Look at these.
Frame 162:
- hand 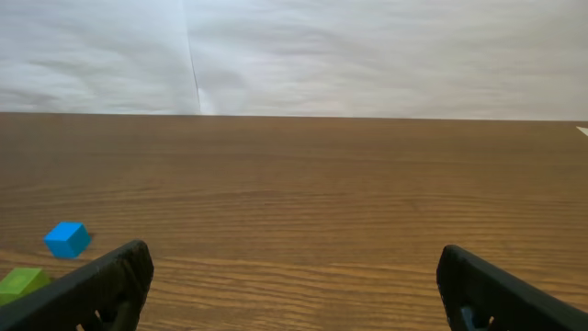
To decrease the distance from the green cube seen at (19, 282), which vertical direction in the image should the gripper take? down
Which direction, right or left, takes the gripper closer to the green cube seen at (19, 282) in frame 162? left
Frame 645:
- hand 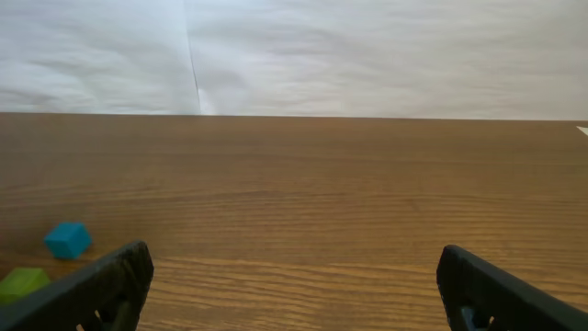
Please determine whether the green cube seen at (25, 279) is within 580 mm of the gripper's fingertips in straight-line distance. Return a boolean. True
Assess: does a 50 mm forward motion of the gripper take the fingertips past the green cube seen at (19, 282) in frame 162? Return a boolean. False
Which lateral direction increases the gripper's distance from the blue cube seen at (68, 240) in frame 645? right
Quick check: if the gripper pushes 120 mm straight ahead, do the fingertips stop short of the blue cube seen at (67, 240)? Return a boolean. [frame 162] True
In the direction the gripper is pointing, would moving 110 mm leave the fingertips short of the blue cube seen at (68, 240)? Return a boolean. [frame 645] True
